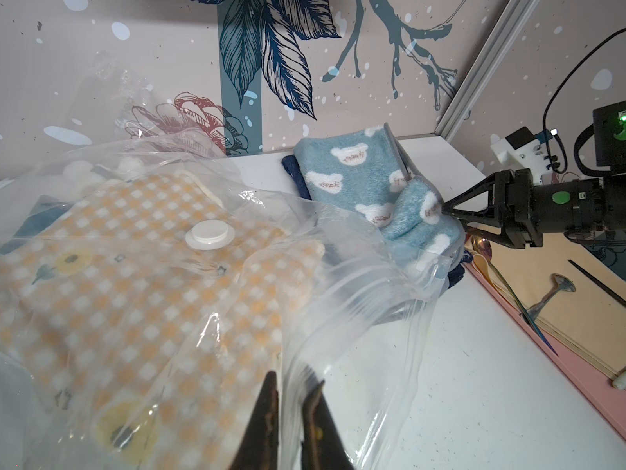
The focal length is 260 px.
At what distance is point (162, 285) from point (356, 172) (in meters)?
0.391

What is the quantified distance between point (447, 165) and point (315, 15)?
462mm

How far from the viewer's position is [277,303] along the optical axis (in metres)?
0.291

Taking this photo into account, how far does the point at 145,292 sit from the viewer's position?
0.258m

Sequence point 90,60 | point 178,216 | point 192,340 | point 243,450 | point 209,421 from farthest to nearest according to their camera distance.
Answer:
point 90,60 → point 178,216 → point 192,340 → point 209,421 → point 243,450

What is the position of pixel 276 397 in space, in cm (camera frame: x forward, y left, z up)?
(8.0, 1.1, -4.6)

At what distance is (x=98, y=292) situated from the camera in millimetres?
247

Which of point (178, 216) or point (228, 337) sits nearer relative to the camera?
point (228, 337)

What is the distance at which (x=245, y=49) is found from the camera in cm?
47.7

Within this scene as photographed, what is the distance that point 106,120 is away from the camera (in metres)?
0.442

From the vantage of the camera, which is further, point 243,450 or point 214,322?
point 214,322

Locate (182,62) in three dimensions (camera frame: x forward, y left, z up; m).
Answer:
(0.443, 0.233, 0.289)

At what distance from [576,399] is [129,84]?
0.815 metres

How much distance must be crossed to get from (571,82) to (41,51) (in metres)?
0.970

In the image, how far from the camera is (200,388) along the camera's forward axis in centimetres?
22.9

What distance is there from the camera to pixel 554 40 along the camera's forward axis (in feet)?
1.977

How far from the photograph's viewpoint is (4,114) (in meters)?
0.369

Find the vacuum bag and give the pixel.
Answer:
(360,293)
